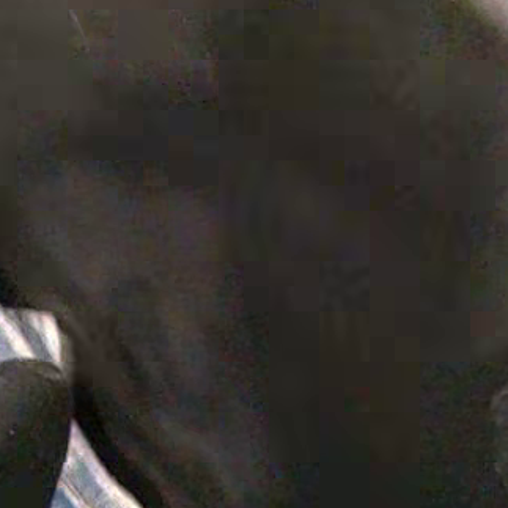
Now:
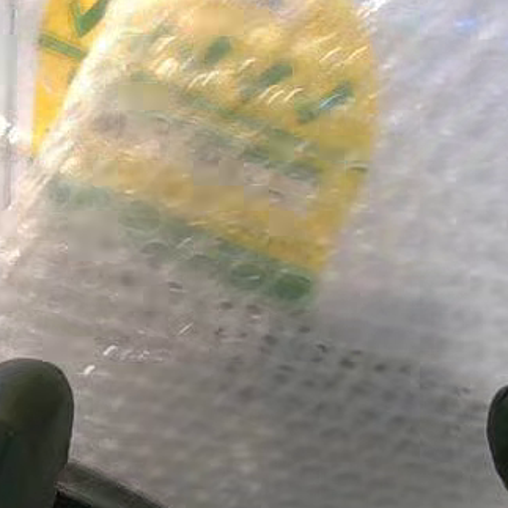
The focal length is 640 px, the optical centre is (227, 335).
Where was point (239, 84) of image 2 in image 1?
out of view
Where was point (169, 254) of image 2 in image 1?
out of view
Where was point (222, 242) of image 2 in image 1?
out of view
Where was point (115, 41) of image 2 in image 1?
out of view
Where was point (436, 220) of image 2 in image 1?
out of view
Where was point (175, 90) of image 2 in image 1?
out of view
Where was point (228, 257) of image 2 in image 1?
out of view
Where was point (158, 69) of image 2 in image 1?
out of view
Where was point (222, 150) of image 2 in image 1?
out of view
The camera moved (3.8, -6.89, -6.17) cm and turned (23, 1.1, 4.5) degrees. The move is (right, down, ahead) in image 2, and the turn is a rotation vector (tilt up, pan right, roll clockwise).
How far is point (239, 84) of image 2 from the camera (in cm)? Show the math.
Same point in image 1: out of view, so can't triangulate
Estimated depth ≈ 12.1 cm
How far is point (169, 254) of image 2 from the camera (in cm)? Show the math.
Same point in image 1: out of view, so can't triangulate
Estimated depth ≈ 14.2 cm
